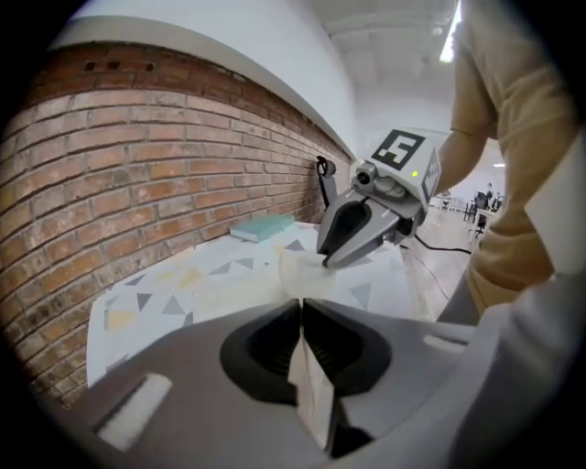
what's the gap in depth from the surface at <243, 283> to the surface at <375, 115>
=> 145.5 cm more distance.
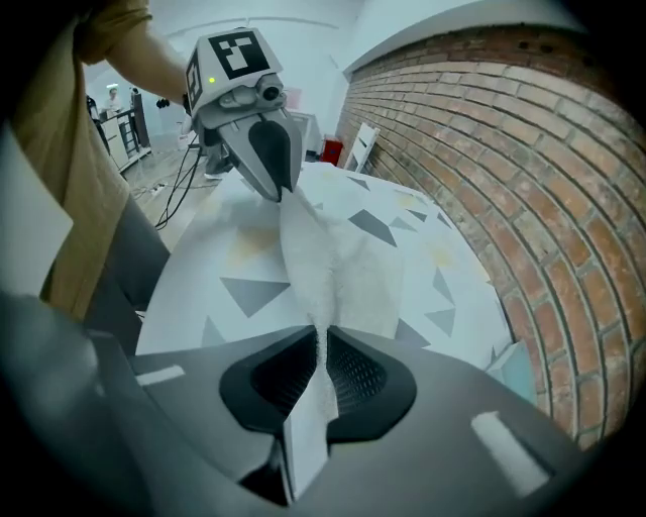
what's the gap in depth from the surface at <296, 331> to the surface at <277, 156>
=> 7.4 cm more distance.
